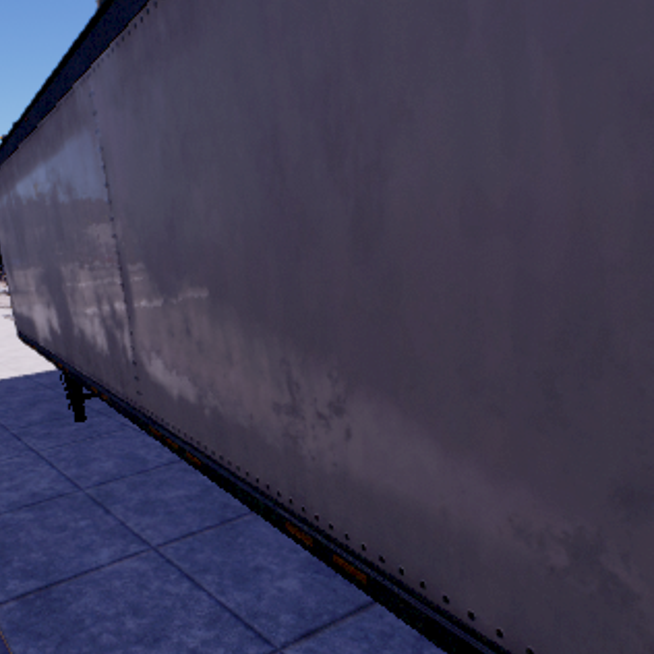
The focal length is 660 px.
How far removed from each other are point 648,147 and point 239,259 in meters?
2.02

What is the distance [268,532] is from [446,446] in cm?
339

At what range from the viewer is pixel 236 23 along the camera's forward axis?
2.84 meters

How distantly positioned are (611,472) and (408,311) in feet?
2.63

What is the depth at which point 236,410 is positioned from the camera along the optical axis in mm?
3482

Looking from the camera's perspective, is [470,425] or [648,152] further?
[470,425]

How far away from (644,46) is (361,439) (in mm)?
1515

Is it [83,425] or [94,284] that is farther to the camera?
[83,425]

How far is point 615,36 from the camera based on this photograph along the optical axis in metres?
1.49

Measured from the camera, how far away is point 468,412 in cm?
198

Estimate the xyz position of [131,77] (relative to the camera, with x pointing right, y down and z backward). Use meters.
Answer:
(-1.16, -1.43, -4.04)

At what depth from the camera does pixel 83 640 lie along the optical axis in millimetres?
3769

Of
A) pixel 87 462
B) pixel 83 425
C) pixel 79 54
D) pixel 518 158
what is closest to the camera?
pixel 518 158

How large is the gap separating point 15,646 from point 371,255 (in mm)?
3356

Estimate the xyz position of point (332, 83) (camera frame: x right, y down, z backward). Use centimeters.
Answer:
(1, -79, -234)

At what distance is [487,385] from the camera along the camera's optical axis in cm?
190

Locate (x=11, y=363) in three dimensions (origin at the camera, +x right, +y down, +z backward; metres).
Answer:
(-7.12, 0.84, -14.41)

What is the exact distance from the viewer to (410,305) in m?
2.14

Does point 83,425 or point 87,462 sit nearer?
point 87,462

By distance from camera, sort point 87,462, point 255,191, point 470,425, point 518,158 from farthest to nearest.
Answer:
point 87,462
point 255,191
point 470,425
point 518,158

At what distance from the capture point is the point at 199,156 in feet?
11.1

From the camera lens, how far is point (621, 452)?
1.56 meters

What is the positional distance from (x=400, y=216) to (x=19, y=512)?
5291 millimetres
